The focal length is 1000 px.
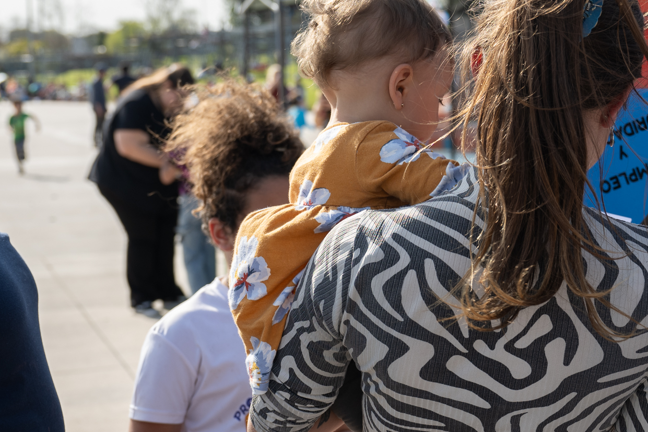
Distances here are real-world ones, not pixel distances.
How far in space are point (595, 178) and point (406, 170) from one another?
847 millimetres

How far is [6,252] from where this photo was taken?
1.76m

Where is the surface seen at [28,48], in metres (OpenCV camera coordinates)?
(-22.06, -12.70, 78.30)

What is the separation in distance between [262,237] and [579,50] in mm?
534

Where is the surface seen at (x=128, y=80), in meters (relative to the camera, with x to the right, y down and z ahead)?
(-3.51, -2.48, 18.66)

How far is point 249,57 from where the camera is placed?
1595 centimetres

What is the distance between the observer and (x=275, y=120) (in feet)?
7.57

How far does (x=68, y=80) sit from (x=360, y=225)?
6457 cm

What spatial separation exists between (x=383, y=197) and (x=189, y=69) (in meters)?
6.31

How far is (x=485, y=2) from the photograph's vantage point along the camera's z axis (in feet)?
4.31

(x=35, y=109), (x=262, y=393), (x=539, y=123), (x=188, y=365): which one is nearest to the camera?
(x=539, y=123)

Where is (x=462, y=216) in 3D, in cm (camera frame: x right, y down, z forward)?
(17, 0, 124)

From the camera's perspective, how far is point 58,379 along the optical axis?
20.2ft

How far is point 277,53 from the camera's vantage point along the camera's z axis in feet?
32.1

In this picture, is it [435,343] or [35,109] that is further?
[35,109]

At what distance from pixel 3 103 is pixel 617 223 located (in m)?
51.1

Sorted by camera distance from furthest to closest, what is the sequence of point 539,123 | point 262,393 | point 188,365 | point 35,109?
point 35,109 > point 188,365 > point 262,393 > point 539,123

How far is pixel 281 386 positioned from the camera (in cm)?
140

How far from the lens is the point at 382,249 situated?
4.12ft

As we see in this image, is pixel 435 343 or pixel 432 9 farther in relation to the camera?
pixel 432 9

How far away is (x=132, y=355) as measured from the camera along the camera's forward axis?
6.58 m

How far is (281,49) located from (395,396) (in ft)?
26.3
